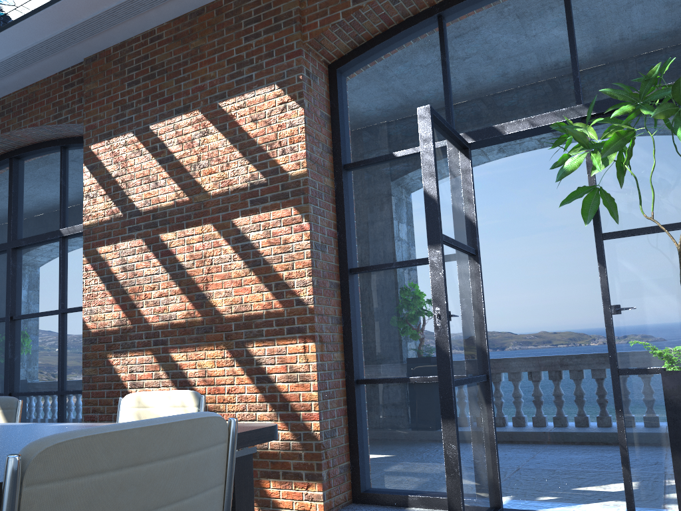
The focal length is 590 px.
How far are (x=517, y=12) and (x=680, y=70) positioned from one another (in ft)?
3.73

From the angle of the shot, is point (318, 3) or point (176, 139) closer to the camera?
point (318, 3)

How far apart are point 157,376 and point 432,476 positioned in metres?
2.29

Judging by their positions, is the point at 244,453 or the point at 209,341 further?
the point at 209,341

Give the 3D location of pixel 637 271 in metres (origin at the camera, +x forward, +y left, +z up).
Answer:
(3.56, -1.79, 0.04)

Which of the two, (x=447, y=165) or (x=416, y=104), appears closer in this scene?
(x=447, y=165)

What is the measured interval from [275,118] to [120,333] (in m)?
2.25

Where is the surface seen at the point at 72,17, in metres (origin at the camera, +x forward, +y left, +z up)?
(4.96, 2.25, 2.20)

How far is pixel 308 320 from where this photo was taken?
4.10 m

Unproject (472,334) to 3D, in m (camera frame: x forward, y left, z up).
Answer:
(3.75, -0.84, -0.35)

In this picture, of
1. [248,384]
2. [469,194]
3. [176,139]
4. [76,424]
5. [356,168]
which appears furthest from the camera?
[176,139]

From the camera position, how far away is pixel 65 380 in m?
6.04

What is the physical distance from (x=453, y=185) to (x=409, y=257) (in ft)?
2.37

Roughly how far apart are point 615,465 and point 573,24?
11.7 ft

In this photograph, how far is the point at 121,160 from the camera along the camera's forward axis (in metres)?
5.21

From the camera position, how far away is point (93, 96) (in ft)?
18.0

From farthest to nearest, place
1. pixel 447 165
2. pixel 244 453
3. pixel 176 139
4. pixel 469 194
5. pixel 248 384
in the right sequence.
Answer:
1. pixel 176 139
2. pixel 248 384
3. pixel 469 194
4. pixel 447 165
5. pixel 244 453

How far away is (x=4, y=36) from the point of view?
5.17 m

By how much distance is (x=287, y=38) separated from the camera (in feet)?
14.5

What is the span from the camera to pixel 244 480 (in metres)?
1.98

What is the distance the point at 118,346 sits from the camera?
5.01 meters

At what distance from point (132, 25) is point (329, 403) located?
12.0 feet

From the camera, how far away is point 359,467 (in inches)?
167
